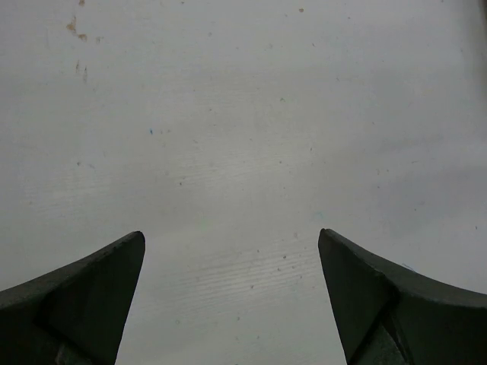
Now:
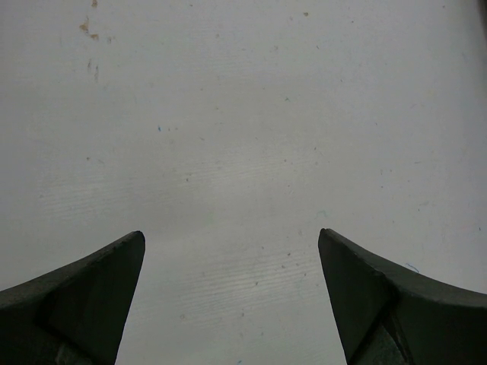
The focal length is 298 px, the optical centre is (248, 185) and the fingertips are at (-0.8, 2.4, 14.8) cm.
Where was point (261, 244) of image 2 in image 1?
[257, 247]
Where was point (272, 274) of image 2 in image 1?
[268, 278]
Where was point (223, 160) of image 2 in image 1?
[217, 162]
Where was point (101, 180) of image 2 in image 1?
[92, 186]
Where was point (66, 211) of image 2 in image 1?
[57, 218]
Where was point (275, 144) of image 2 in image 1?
[270, 145]
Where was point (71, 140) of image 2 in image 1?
[60, 145]
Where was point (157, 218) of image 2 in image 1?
[151, 223]
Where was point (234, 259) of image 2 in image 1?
[230, 263]
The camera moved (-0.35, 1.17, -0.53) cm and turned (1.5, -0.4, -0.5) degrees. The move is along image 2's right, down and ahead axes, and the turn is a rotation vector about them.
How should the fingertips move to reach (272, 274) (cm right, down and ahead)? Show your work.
Match in image 1: (268, 278)
Lens distortion: small, but the shift is too small to rely on once the turn is undone
Depth by eye: about 33.7 cm
Right of the camera: about 2.8 cm
Down from the camera: about 10.2 cm
Offset = (right, down, depth) - fingertips = (2.8, 10.2, 33.7) - (-0.8, 2.4, 14.8) = (3.6, 7.8, 18.9) cm
If I closed now, would that point be between the fingertips? no
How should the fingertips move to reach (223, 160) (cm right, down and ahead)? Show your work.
Match in image 1: (217, 162)
Lens distortion: small
With the camera's turn undone = (217, 162) rotated by (-1.5, 0.4, 0.5) degrees = (219, 170)
Shift in y = 170 - 160 = 10 px
Pixels from centre = 170 - 185 = -15 px
Depth = (focal length * move down - pixels from centre * move ahead) / shift = (298 * 1.17 - (-15) * (-0.53)) / 10 = (348.66 - 7.95) / 10 = 340.71 / 10 = 34.1 cm
Right of the camera = (x - centre x) * depth / focal length = (223 - 248) * 34.1 / 298 = -2.9 cm
Down from the camera = (y - centre y) * depth / focal length = (160 - 185) * 34.1 / 298 = -2.9 cm
Offset = (right, down, depth) - fingertips = (-2.9, -2.9, 34.1) - (-0.8, 2.4, 14.8) = (-2.1, -5.3, 19.3) cm
If I closed now, would that point be between the fingertips? no
